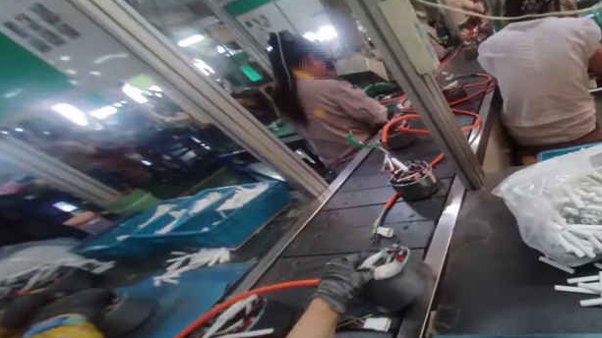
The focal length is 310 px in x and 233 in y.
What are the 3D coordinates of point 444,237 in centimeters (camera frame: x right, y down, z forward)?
(25.3, 17.9, 56.8)

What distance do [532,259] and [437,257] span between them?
0.186 m

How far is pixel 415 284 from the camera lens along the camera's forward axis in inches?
18.34

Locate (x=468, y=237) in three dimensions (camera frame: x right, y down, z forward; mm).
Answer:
(288, 172, 528)

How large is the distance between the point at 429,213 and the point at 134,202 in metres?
1.659

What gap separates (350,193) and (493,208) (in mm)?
521

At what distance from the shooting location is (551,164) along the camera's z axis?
0.287 meters

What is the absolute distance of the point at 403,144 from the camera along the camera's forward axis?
47.41 inches

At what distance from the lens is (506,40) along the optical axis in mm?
904

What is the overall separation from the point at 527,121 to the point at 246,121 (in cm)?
88.4

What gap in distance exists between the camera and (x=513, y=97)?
95.9 cm

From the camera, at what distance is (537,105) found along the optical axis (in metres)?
0.885

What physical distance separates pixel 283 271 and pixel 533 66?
42.98 inches

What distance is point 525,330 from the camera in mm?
306

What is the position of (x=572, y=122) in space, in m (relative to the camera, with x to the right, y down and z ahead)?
(0.922, -0.264, 0.882)

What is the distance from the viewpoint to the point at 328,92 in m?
1.446

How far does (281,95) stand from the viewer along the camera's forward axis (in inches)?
65.50
